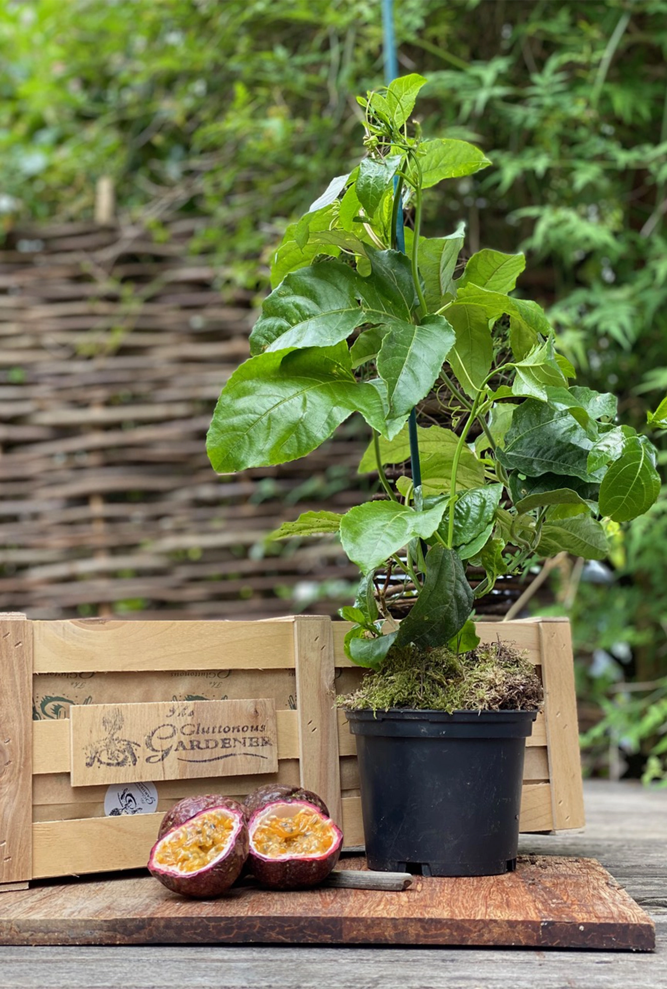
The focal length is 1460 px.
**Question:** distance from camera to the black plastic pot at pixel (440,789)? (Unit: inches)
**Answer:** Estimated at 37.6 in.

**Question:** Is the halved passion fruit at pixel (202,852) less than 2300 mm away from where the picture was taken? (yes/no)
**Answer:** Yes

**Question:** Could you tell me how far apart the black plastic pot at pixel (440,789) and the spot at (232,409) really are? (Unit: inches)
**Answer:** Looks like 11.2 in.

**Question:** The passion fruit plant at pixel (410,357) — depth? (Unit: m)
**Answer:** About 0.931 m.

